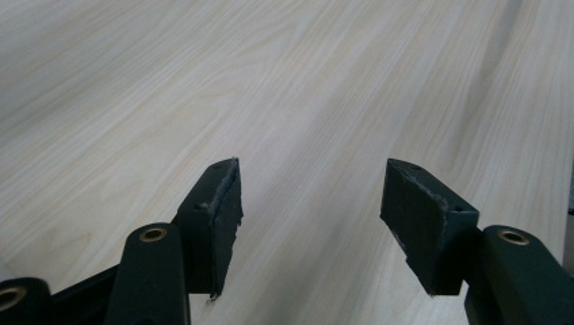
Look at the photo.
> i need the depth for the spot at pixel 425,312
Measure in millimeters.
Roughly 148 mm from the viewpoint.
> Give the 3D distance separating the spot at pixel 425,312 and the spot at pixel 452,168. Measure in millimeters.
Just about 93 mm.
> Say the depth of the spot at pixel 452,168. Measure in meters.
I'd say 0.192 m.
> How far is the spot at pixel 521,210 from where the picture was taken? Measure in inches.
Roughly 6.9 in.
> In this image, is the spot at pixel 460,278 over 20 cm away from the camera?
no
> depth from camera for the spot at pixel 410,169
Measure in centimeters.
The spot at pixel 410,169 sits about 9.3 cm away.
